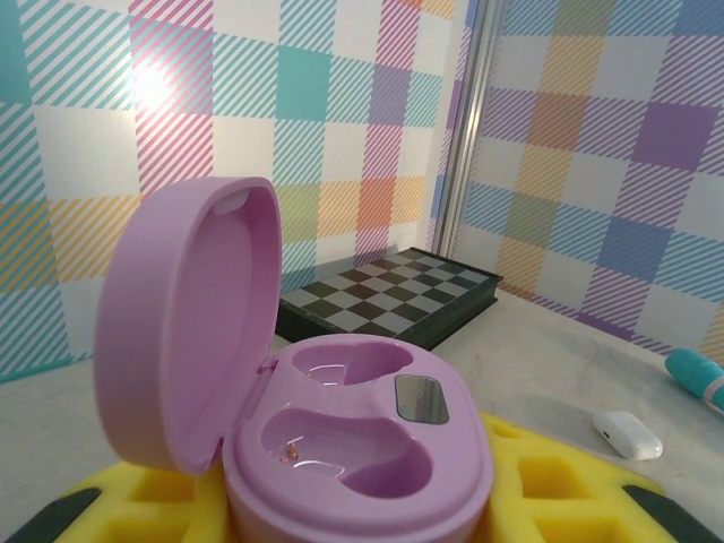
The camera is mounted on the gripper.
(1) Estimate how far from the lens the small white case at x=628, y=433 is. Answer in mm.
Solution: 423 millimeters
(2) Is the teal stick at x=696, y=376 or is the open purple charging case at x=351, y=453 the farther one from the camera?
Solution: The teal stick
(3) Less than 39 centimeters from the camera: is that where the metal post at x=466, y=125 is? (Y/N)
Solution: N
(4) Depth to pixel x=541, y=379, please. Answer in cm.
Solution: 53.7 centimeters
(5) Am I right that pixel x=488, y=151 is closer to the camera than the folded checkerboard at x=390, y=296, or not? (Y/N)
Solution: N
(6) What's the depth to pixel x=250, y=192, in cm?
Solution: 7.9 centimeters
